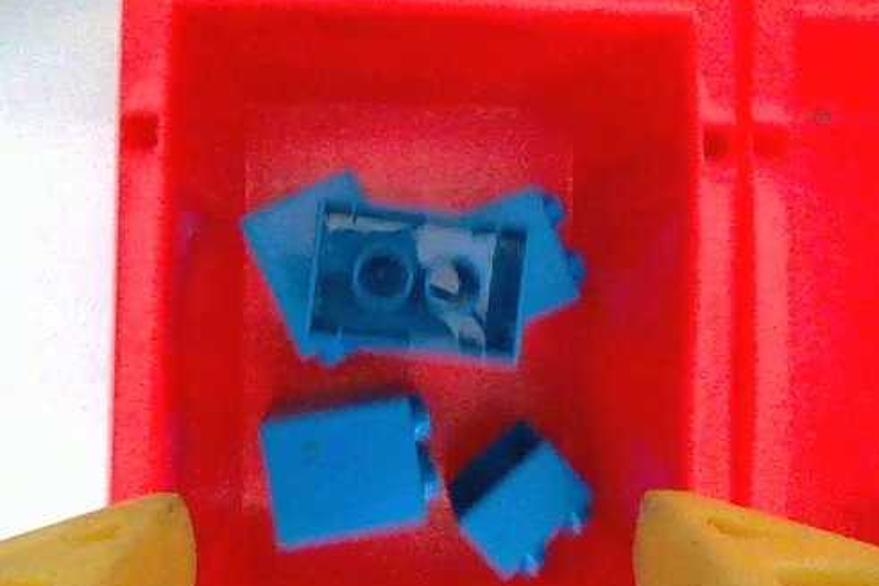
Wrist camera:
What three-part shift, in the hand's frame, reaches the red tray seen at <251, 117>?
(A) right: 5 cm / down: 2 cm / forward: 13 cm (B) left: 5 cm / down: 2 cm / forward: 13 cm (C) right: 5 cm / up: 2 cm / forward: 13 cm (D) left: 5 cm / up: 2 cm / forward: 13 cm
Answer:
D
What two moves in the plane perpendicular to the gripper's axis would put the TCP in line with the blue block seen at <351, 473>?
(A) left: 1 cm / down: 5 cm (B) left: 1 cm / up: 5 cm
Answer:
A
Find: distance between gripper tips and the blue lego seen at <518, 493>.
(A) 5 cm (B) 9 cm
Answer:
B
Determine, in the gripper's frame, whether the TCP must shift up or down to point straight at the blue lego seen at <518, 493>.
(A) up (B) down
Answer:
B
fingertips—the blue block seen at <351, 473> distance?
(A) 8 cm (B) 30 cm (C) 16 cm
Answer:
A
